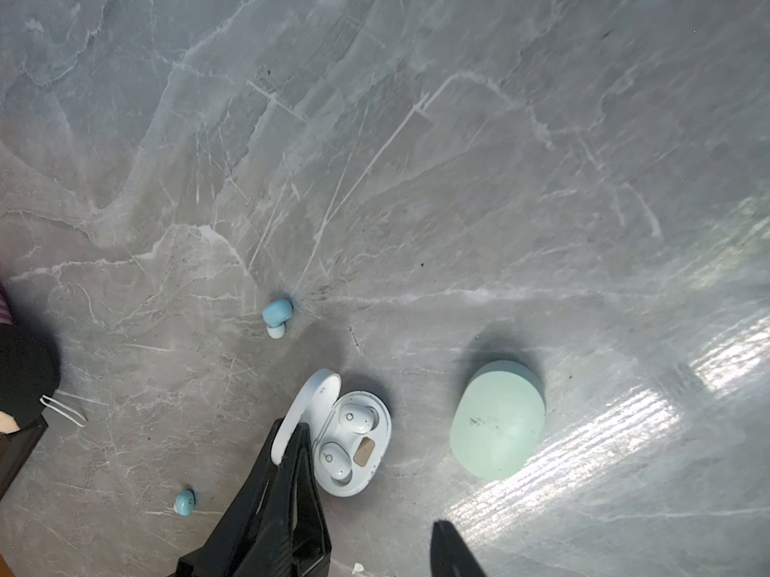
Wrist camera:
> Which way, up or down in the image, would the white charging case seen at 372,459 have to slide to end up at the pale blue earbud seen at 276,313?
up
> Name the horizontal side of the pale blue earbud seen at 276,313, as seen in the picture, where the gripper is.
right
